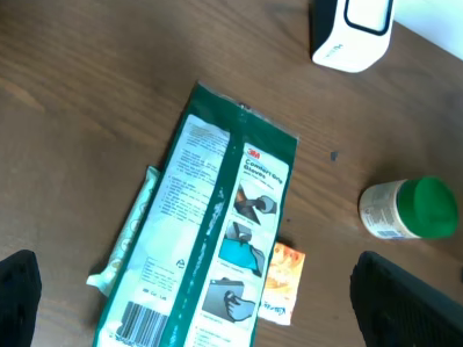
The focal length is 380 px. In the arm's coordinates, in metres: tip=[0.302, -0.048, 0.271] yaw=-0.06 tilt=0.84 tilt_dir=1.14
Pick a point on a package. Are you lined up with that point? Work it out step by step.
Package: at (186, 295)
Where the gripper would land if lowered straight down: (76, 260)
Offset right in the picture ≈ 0.091 m
Offset up in the picture ≈ -0.028 m
Picture right, in the arm's axes = (cos(yaw), sin(yaw)) = (cos(-0.06), sin(-0.06)) = (0.998, -0.060)
Picture up, in the arm's axes = (-sin(yaw), cos(yaw)) = (0.060, 0.998)
Move = offset right · picture right + offset up · picture up = 0.091 · (0.998, -0.060) + (-0.028) · (0.060, 0.998) = (0.089, -0.033) m
Target = tip + move = (0.302, -0.048) + (0.089, -0.033) = (0.391, -0.081) m
Distance to move = √(0.089² + (-0.033)²) = 0.095 m
Lined up (within 0.02 m)? 0.095 ≥ 0.02, so no
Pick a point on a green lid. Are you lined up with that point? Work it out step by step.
Green lid: at (426, 201)
Where the gripper would land if lowered straight down: (76, 260)
Offset right in the picture ≈ 0.349 m
Offset up in the picture ≈ 0.064 m
Picture right, in the arm's axes = (cos(yaw), sin(yaw)) = (cos(-0.06), sin(-0.06)) = (0.998, -0.060)
Picture up, in the arm's axes = (-sin(yaw), cos(yaw)) = (0.060, 0.998)
Move = offset right · picture right + offset up · picture up = 0.349 · (0.998, -0.060) + 0.064 · (0.060, 0.998) = (0.352, 0.043) m
Target = tip + move = (0.302, -0.048) + (0.352, 0.043) = (0.654, -0.005) m
Distance to move = √(0.352² + 0.043²) = 0.355 m
Lined up (within 0.02 m)? 0.355 ≥ 0.02, so no
